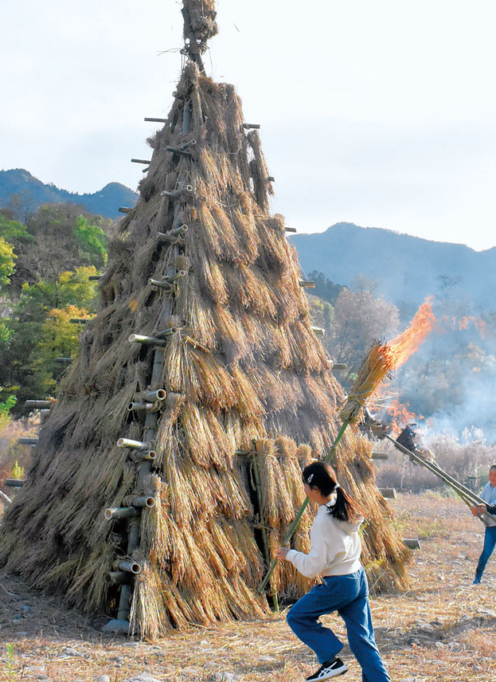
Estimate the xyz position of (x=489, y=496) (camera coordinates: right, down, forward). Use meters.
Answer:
(3.21, 2.07, 9.24)

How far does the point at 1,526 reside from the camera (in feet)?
25.8

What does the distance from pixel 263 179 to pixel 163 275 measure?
2.34m

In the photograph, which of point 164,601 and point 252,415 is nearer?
point 164,601

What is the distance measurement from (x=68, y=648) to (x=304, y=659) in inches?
71.9

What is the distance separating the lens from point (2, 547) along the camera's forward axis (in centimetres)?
772

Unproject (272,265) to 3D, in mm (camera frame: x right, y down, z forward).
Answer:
(311, -947, 8705)

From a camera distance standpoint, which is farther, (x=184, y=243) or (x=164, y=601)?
(x=184, y=243)

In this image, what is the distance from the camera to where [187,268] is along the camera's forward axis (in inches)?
293

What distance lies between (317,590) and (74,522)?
322 centimetres

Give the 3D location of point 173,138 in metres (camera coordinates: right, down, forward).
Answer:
(-0.96, -2.59, 8.84)

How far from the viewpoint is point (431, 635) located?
6.34m

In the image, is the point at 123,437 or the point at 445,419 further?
the point at 445,419

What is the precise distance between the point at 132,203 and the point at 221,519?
4.53 m

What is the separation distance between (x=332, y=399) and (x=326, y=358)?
61 cm

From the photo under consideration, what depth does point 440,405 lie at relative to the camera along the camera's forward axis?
145 ft

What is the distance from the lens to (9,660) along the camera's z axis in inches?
189

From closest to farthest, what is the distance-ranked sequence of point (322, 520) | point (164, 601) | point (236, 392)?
point (322, 520), point (164, 601), point (236, 392)

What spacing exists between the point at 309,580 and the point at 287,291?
3.41 meters

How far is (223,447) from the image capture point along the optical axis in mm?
7046

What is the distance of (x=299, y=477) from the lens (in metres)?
7.45

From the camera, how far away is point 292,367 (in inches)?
334

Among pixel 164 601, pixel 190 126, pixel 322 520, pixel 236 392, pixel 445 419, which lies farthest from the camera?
pixel 445 419
